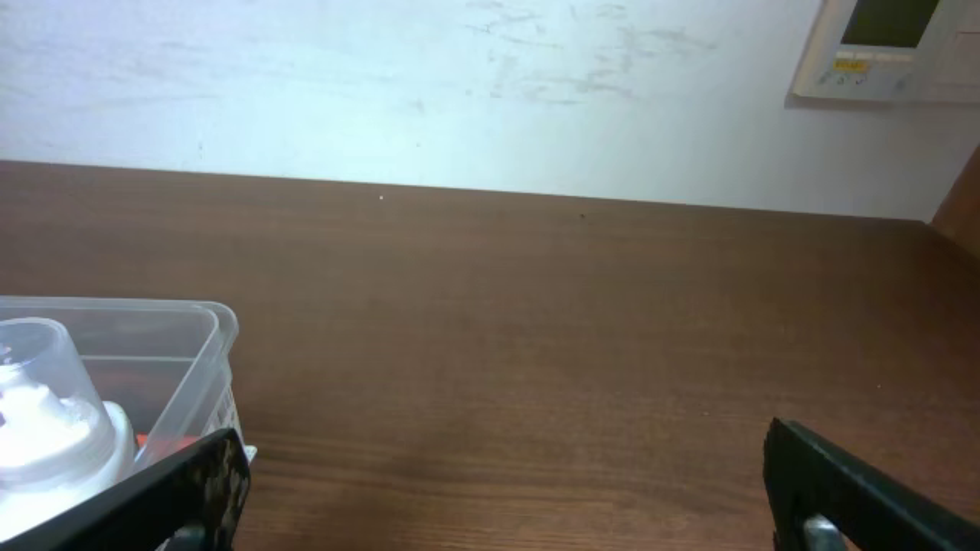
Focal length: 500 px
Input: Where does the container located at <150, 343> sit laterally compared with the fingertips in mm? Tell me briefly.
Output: 169 mm left, approximately.
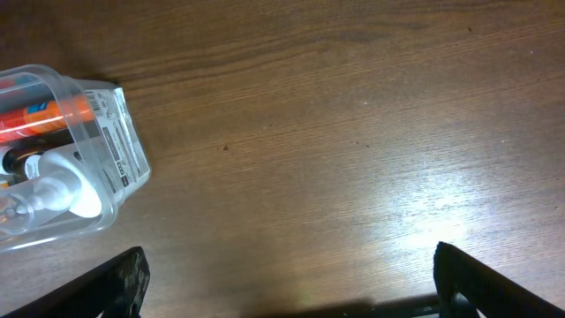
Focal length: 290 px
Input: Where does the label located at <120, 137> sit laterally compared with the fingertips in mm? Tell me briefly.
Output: 149 mm left, approximately.
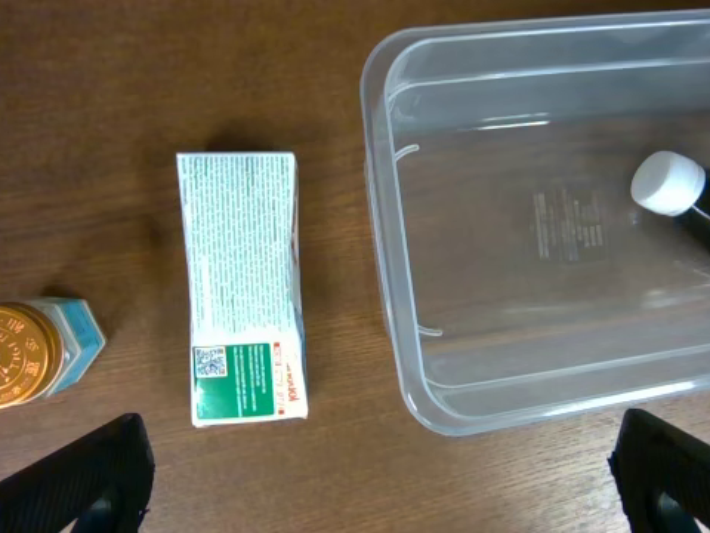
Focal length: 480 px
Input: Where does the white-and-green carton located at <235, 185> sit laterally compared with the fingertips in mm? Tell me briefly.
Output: 66 mm left, approximately.
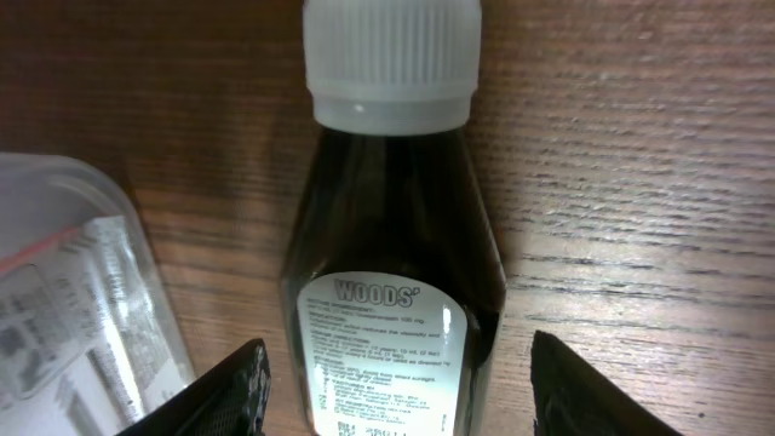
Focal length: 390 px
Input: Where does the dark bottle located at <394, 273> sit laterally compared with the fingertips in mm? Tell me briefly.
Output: 2 mm right, approximately.
